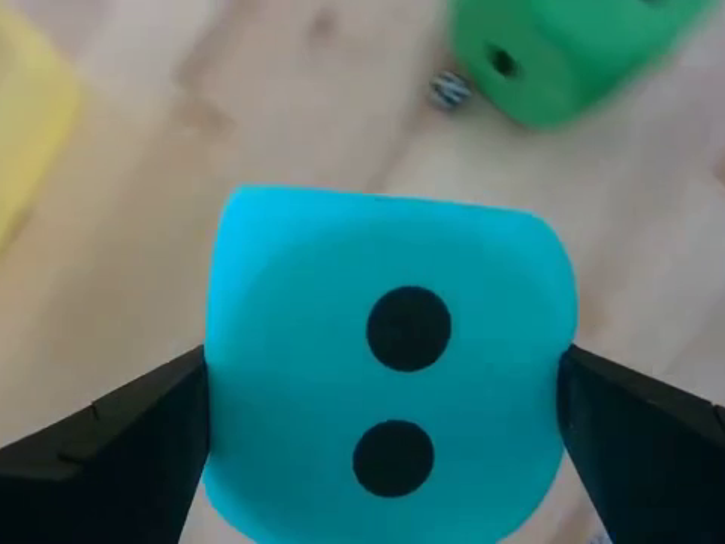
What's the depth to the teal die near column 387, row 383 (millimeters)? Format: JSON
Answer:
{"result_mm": 96}
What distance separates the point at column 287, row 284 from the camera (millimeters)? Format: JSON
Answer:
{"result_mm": 92}
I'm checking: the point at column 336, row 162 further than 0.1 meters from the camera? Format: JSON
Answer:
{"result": true}
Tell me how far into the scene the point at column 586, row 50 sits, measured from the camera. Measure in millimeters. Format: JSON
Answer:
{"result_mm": 185}
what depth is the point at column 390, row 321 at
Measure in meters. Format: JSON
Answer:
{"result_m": 0.095}
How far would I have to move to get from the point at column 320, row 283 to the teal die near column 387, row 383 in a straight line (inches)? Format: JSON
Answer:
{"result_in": 0.9}
